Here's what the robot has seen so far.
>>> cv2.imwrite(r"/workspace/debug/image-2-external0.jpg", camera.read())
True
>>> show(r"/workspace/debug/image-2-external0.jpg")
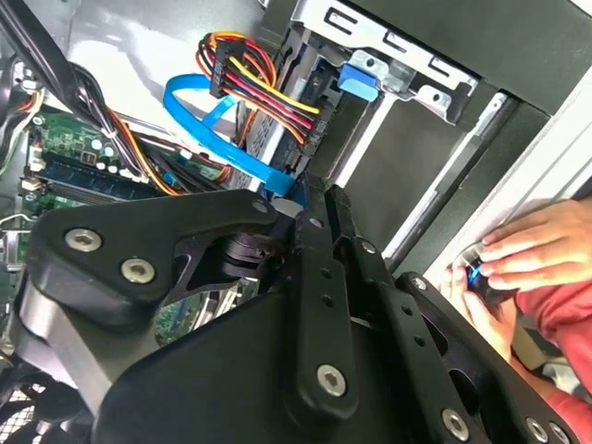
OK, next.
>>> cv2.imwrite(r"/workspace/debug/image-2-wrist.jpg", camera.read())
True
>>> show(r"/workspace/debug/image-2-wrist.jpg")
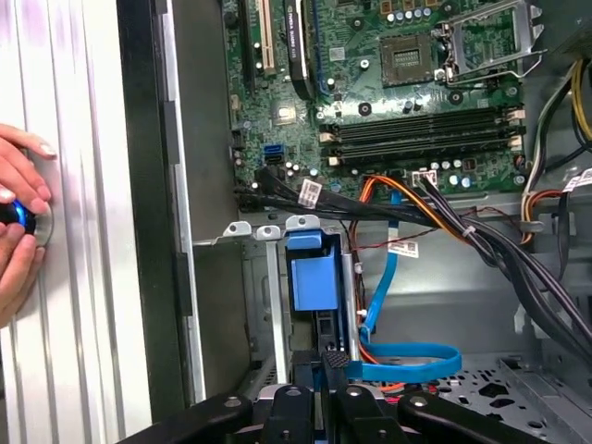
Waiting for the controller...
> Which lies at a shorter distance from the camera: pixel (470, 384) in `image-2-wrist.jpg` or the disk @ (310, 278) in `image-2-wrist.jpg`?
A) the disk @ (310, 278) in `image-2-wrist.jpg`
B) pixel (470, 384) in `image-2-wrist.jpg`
A
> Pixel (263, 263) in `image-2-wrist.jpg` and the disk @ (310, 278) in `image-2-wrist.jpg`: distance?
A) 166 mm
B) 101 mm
A
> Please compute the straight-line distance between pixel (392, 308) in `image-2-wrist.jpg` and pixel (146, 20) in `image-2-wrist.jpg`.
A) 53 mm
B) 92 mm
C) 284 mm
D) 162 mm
C
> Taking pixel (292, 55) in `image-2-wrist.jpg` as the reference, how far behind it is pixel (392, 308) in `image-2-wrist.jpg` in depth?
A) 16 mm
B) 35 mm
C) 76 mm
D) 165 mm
C
